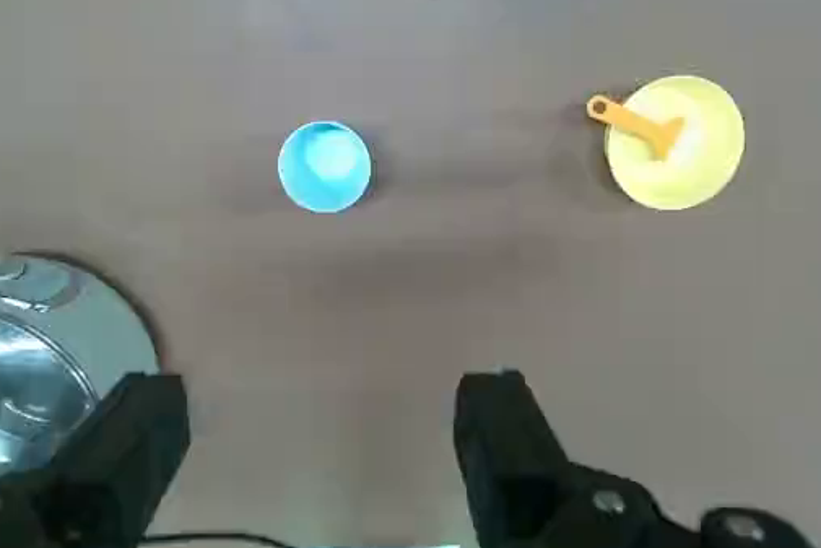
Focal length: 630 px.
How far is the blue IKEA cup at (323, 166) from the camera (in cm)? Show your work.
Actual size ≈ 8.2 cm
Edge pixels: (278, 166), (371, 166)
Size in the image = 371 - 278 = 93 px
Distance from the camera = focal length * actual size / size in the image = 630 * 8.2 / 93 = 55.5 cm
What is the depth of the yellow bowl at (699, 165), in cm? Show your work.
Actual size ≈ 12.2 cm
Edge pixels: (605, 143), (743, 143)
Size in the image = 743 - 605 = 138 px
Distance from the camera = focal length * actual size / size in the image = 630 * 12.2 / 138 = 55.7 cm
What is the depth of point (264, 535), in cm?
69.9
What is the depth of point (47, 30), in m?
0.584
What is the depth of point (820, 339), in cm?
63.4
